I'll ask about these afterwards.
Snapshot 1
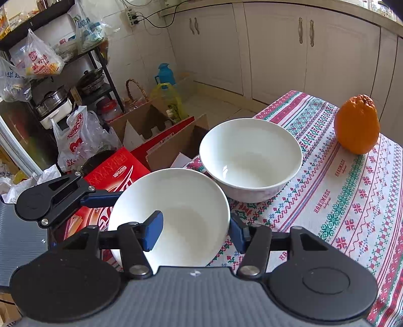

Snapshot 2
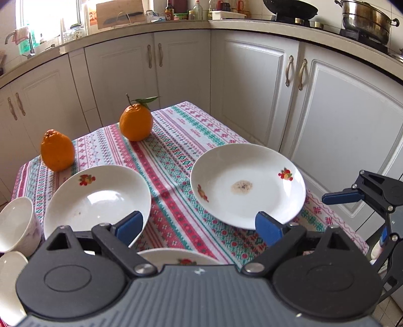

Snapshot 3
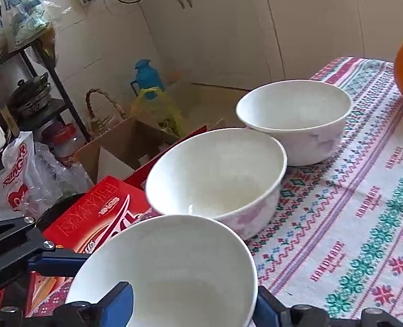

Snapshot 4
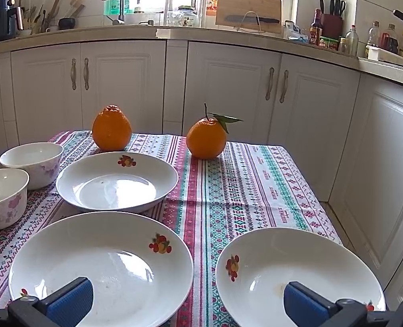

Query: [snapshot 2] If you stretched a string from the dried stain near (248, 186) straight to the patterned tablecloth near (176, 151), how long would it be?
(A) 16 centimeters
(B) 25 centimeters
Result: (A) 16 centimeters
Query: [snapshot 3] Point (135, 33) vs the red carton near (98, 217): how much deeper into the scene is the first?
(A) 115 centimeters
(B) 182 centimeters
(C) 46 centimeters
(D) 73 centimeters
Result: (A) 115 centimeters
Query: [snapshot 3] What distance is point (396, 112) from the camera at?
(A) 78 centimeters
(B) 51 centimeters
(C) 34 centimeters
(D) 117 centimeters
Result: (C) 34 centimeters
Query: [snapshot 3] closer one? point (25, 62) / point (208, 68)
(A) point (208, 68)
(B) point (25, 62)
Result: (B) point (25, 62)
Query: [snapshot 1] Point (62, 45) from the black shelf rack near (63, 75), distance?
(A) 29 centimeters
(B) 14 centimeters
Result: (A) 29 centimeters
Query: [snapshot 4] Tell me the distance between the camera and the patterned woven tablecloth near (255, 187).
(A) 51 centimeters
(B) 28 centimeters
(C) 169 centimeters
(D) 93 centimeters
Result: (A) 51 centimeters
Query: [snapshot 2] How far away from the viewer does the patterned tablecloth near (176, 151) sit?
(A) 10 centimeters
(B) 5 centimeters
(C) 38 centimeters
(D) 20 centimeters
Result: (C) 38 centimeters
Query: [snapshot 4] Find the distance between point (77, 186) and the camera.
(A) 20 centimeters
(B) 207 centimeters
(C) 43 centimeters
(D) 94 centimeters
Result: (C) 43 centimeters
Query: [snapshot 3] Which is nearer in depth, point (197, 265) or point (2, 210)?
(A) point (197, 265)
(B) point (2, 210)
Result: (A) point (197, 265)
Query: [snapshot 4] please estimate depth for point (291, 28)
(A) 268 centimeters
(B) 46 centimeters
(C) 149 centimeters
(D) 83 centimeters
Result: (C) 149 centimeters
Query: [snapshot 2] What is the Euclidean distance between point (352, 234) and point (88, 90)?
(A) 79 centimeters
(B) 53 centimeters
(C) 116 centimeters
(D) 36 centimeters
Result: (C) 116 centimeters
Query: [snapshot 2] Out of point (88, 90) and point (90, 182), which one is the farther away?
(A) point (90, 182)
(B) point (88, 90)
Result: (B) point (88, 90)
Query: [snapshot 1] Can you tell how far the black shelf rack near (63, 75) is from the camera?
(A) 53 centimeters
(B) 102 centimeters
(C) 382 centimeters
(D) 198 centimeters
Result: (B) 102 centimeters
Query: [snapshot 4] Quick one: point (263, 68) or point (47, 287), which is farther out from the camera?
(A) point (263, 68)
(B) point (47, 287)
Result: (A) point (263, 68)
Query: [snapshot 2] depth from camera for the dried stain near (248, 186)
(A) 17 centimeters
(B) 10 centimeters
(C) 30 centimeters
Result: (C) 30 centimeters
